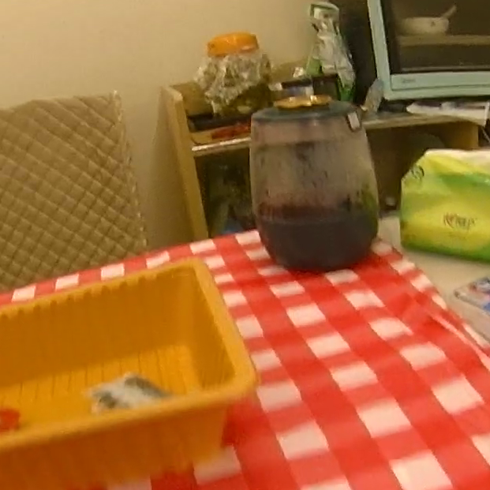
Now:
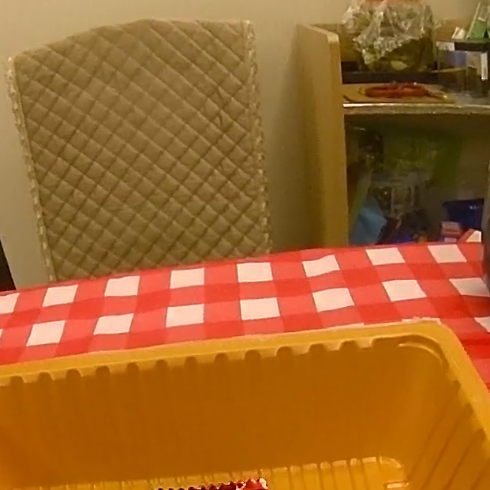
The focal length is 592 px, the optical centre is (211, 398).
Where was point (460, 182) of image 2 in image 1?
hidden
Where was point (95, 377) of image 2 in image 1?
[1, 319]
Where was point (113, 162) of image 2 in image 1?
[18, 221]
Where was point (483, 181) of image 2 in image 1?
hidden
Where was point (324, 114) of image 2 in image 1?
[182, 159]
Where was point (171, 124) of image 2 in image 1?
[62, 184]
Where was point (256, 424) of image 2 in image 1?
[96, 335]
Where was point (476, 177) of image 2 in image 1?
hidden
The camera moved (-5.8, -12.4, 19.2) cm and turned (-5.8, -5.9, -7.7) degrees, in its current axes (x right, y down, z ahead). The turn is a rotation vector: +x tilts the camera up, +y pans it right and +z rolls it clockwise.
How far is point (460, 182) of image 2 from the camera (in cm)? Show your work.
Match in image 1: hidden, so can't triangulate
Depth by eye ≈ 115.1 cm
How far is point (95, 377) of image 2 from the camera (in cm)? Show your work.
Match in image 1: (1, 319)
Lens distortion: too large to triangulate
Depth by eye ≈ 28.9 cm
